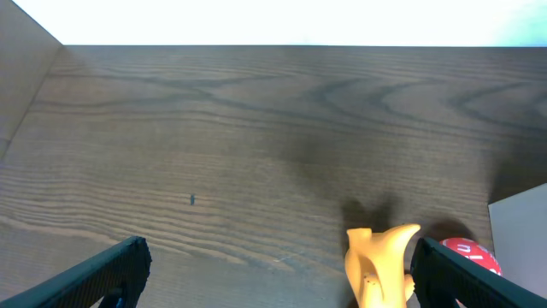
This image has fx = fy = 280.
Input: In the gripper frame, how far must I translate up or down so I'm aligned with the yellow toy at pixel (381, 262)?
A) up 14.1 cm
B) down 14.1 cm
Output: B
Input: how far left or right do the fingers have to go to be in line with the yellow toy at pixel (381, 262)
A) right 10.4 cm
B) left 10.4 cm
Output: A
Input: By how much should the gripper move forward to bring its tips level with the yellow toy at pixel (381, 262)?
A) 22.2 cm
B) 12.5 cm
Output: B
